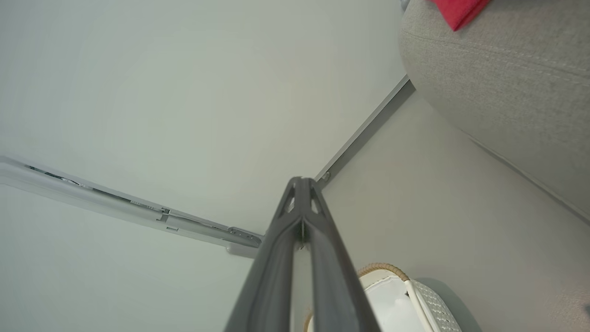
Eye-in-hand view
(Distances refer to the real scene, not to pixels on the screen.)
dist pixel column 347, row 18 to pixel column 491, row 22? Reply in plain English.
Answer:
From pixel column 347, row 18 to pixel column 491, row 22 it is 431 millimetres.
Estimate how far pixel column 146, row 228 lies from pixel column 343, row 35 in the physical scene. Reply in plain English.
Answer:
Taking depth into account, pixel column 343, row 35 and pixel column 146, row 228 are 810 millimetres apart.
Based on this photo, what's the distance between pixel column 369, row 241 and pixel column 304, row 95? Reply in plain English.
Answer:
The 3D distance between pixel column 369, row 241 and pixel column 304, row 95 comes to 453 millimetres.
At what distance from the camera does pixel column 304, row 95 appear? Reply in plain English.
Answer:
In camera coordinates, pixel column 304, row 95 has a depth of 657 millimetres.
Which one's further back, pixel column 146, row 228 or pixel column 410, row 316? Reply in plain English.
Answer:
Of pixel column 146, row 228 and pixel column 410, row 316, the more distant from the viewpoint is pixel column 146, row 228.
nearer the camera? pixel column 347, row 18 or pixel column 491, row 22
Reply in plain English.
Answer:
For pixel column 347, row 18 versus pixel column 491, row 22, closer to the camera is pixel column 491, row 22.
